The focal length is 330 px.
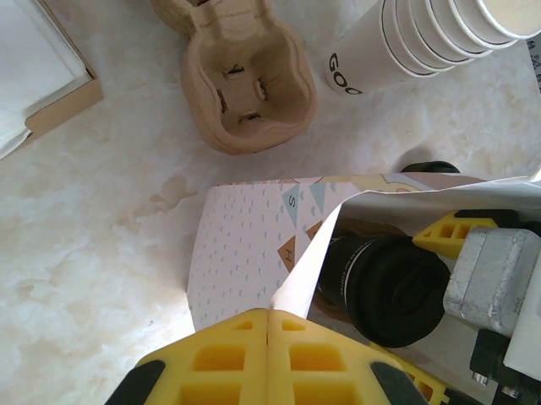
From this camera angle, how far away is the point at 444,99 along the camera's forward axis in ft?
1.49

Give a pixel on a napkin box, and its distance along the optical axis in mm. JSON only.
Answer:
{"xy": [42, 76], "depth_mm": 241}

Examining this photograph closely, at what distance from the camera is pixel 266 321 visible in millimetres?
82

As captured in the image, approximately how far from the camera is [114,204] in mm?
306

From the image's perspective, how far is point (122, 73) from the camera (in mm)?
305

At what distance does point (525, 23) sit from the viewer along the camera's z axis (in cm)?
21.8

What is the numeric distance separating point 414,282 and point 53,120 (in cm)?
29.8

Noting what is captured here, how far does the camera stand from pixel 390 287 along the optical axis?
0.21m

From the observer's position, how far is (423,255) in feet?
0.71

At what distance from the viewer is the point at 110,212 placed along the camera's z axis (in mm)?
304

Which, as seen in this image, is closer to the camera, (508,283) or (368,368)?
(368,368)

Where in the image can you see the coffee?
(397, 288)

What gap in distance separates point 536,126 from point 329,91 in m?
0.39

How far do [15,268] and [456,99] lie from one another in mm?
554

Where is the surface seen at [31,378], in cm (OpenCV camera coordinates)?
(-20.2, 15.0, 28.5)

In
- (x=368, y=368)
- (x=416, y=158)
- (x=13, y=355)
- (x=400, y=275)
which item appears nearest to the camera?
(x=368, y=368)

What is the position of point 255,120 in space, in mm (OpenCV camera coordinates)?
(-8, -78, 303)

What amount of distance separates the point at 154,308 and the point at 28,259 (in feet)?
0.38

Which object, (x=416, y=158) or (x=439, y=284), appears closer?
(x=439, y=284)
